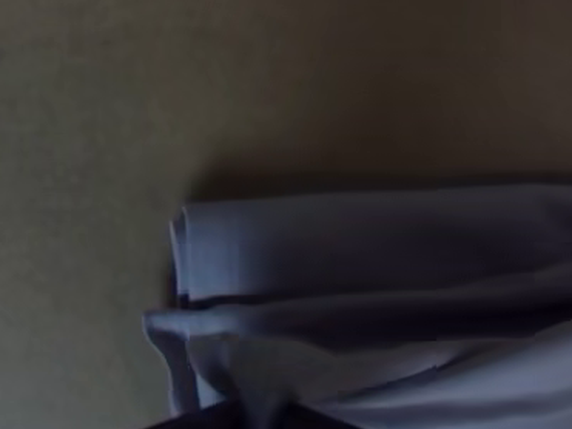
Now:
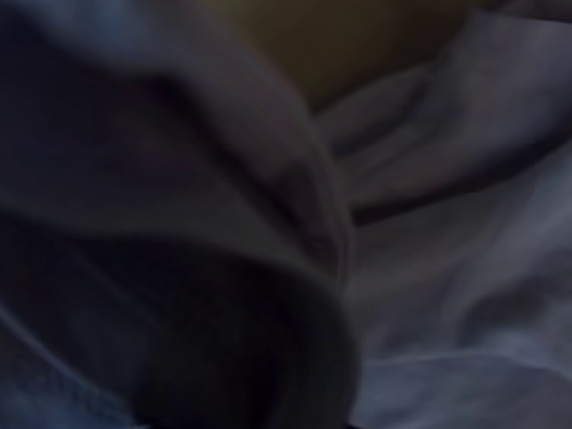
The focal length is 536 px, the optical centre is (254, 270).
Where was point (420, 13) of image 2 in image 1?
out of view
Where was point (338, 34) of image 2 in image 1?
out of view
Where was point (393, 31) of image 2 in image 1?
out of view
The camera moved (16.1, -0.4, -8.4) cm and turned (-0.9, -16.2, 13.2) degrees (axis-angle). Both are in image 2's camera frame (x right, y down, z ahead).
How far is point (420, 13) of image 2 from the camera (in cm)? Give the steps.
Match in image 1: out of view, so can't triangulate
Estimated depth: about 22.9 cm
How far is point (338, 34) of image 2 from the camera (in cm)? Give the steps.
Match in image 1: out of view, so can't triangulate
Estimated depth: about 23.2 cm
